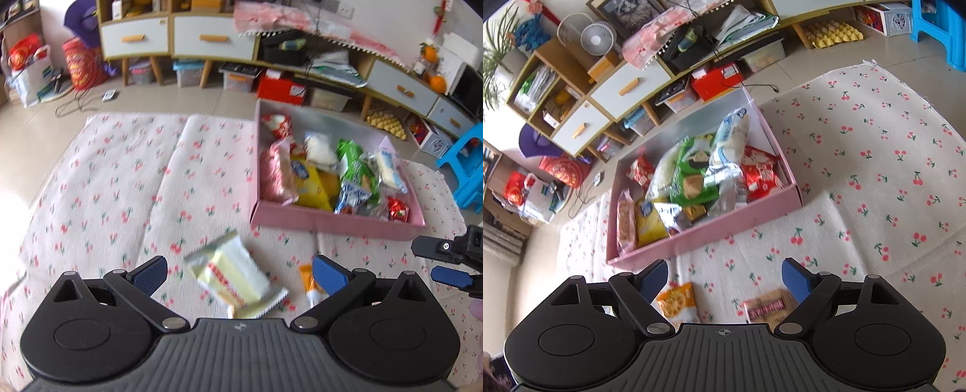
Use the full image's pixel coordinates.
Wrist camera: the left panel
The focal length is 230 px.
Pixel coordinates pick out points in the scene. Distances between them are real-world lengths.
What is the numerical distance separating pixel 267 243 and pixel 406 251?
21.5cm

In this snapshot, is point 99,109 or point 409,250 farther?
point 99,109

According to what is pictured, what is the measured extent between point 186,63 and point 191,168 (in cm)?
90.9

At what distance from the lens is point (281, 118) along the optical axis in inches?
12.39

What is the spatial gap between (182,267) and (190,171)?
124mm

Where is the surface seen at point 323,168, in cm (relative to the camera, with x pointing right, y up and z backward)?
(10.4, 4.5, -26.3)

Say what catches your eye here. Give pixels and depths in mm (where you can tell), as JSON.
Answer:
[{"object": "pink box", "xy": [332, 222], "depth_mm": 230}, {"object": "orange packet", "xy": [309, 282]}, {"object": "yellow bag", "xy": [311, 187], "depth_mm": 257}, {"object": "cherry-print cloth", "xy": [121, 187], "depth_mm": 256}, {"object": "pink bag", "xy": [276, 175], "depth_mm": 236}]

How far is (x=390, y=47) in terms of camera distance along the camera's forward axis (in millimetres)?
757

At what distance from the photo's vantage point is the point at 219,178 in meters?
0.279

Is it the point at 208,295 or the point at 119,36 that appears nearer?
the point at 208,295

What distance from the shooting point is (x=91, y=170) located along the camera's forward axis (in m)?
0.264

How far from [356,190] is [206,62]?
0.958 metres

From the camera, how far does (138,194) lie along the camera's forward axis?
0.830 ft

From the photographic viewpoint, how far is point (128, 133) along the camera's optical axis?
0.312 m

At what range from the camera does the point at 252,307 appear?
7.35 inches

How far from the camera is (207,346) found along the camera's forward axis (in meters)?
0.050

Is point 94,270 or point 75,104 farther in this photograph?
point 75,104

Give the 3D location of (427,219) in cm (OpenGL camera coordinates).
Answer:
(33.5, -2.4, -29.6)
